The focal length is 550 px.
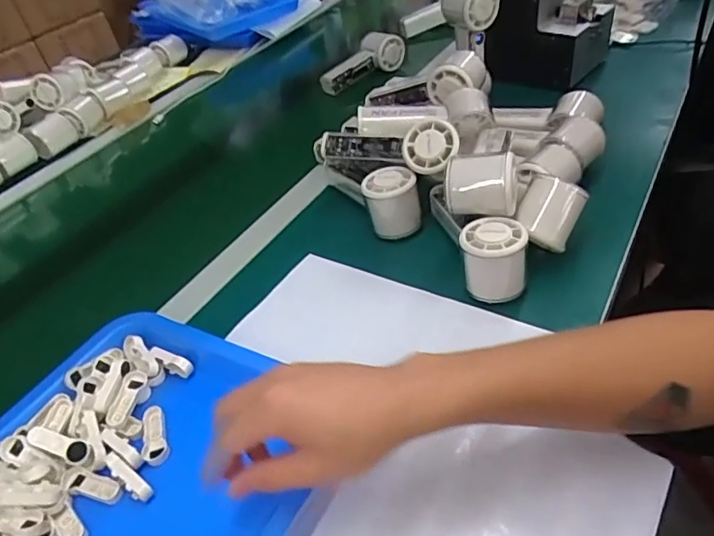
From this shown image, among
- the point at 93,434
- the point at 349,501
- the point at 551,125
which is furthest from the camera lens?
the point at 551,125

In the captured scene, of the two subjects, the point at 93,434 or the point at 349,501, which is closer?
the point at 349,501

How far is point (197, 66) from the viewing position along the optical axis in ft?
3.978

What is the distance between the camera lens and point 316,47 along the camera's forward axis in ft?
4.300

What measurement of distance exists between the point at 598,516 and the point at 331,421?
19.2 centimetres

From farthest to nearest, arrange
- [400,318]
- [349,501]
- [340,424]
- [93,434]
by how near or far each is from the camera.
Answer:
[400,318] → [93,434] → [349,501] → [340,424]

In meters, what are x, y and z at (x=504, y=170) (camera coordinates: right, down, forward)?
(0.127, -0.084, 0.470)

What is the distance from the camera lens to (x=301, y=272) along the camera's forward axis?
1.869ft

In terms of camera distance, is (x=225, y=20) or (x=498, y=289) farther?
(x=225, y=20)

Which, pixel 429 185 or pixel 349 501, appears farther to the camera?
pixel 429 185

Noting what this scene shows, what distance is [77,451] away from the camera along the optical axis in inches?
16.33

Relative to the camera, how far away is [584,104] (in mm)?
633

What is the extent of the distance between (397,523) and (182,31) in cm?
112.1

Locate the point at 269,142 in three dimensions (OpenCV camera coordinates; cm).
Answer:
(-22.5, -32.1, 140.3)

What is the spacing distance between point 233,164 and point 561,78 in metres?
0.853

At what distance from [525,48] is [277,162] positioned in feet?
2.718

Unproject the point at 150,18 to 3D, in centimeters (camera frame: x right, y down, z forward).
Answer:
(-45.4, -54.7, 120.3)

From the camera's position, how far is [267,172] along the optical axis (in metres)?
1.465

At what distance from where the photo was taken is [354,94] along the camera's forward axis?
905 mm

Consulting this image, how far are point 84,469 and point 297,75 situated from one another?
1.098 metres

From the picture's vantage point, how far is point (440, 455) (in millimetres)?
392

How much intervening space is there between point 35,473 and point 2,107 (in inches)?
28.40

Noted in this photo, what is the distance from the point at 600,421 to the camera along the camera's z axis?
12.88 inches
